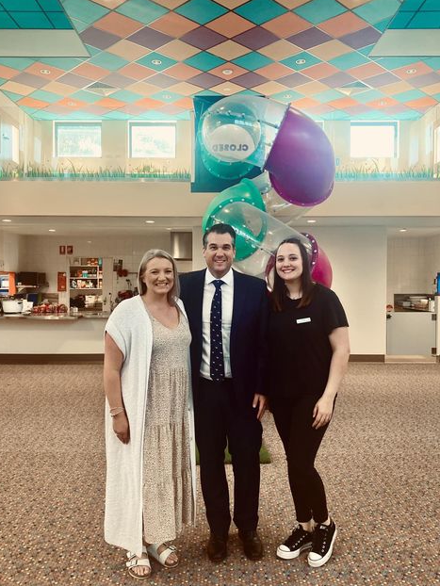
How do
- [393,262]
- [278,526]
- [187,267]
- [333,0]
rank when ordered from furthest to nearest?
[393,262] > [187,267] > [333,0] > [278,526]

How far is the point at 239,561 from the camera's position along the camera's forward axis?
2.15m

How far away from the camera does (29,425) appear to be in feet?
14.5

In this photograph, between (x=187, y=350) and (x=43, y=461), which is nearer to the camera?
(x=187, y=350)

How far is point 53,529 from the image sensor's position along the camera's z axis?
2445 millimetres

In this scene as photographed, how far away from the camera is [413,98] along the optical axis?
835 cm

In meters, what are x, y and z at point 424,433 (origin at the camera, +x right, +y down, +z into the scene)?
(1.98, 1.37, 4.12)

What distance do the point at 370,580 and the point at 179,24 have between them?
6870mm

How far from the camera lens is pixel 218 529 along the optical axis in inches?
84.4

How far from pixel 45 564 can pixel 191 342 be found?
1.34 m

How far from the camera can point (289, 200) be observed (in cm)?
318

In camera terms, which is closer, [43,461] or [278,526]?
[278,526]

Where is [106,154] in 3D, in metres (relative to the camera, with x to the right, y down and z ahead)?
(-1.99, -2.43, 7.58)

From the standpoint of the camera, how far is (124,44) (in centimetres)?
675

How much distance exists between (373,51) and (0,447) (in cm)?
749

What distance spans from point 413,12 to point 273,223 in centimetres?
511

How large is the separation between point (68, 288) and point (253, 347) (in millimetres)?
9596

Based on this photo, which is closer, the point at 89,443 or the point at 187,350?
the point at 187,350

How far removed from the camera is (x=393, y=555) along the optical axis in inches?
86.6

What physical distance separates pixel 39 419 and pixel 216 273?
347 cm

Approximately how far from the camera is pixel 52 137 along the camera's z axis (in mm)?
8579

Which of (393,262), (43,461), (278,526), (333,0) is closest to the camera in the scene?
(278,526)

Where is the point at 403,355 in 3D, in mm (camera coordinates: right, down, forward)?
(3808, 1301, 8842)
